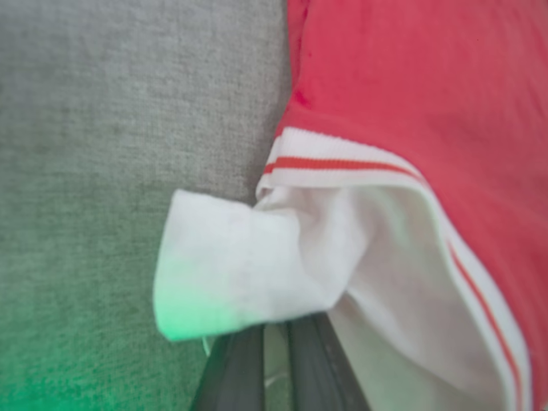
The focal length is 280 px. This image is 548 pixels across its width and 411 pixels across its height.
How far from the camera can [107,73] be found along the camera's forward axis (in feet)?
0.229

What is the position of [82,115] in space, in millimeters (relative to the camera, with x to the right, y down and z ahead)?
(-48, -22, 68)

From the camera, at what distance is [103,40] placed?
70 millimetres

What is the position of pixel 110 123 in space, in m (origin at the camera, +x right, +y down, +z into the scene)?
(-0.042, -0.021, 0.070)

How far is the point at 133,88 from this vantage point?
0.072m

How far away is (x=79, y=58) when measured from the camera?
0.068 meters

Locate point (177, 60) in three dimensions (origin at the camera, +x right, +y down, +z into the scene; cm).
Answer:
(-2.7, -4.1, 7.7)

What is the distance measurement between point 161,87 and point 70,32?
0.025 meters

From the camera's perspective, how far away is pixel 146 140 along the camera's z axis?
0.074 m

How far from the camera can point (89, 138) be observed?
6.8 cm

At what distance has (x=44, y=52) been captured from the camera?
0.065 meters

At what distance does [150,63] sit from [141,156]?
26mm

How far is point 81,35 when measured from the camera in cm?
6.8

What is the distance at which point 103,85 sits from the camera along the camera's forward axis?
0.228ft
